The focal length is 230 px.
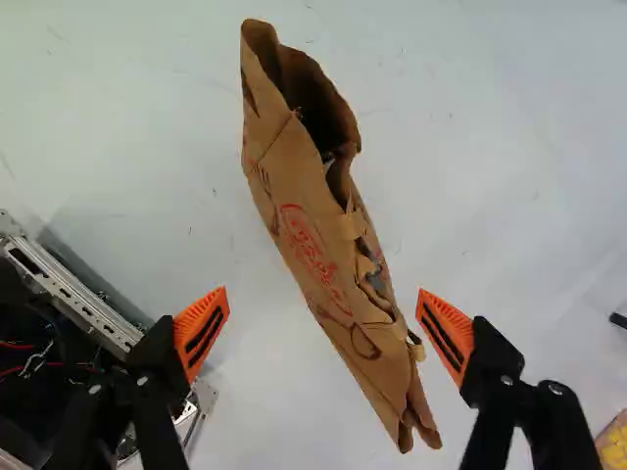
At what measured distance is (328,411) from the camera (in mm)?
637

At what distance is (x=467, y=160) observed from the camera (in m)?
0.471

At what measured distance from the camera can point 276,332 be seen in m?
0.560

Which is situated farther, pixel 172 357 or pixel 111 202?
pixel 111 202

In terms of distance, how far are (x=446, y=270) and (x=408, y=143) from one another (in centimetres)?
29.7

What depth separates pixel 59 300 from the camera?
414mm

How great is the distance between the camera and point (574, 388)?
684 millimetres

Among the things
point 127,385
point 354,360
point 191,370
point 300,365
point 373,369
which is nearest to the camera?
point 127,385

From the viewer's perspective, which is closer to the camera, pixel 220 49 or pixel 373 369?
pixel 373 369

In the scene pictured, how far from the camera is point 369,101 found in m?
0.430

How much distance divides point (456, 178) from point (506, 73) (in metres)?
0.207

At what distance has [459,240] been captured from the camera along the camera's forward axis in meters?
0.520

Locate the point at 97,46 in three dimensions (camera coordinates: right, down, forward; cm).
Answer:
(-38.9, -34.4, 38.0)

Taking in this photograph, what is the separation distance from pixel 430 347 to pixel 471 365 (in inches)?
22.26

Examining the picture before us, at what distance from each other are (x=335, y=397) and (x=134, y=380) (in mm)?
641

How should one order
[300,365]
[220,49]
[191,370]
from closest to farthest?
[191,370], [220,49], [300,365]

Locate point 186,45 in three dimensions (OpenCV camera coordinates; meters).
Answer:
(-0.232, -0.342, 0.389)

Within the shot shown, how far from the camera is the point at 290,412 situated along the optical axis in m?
0.629

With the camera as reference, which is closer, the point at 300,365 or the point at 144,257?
the point at 144,257

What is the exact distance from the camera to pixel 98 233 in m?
0.470

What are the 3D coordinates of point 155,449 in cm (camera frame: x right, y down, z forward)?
(-5.8, 7.2, 7.9)

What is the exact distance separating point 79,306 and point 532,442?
2.090 ft

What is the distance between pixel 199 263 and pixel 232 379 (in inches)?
12.31
